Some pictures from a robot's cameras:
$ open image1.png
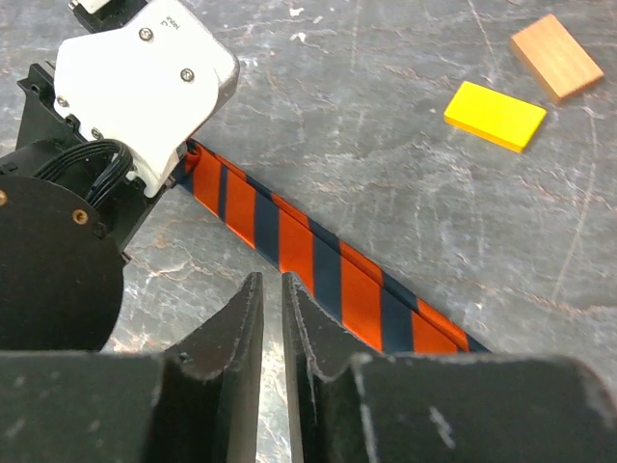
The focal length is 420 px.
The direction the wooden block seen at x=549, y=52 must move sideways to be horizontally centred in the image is left.
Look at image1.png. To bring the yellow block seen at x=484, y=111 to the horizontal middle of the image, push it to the left.
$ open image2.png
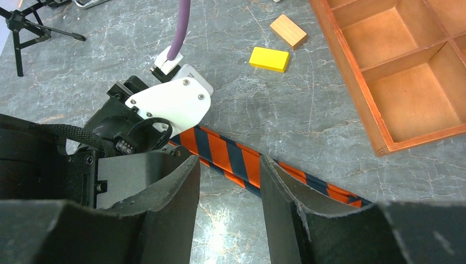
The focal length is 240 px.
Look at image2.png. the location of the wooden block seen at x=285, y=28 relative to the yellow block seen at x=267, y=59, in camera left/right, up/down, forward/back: 2 cm to the right, 4 cm up and 0 cm forward
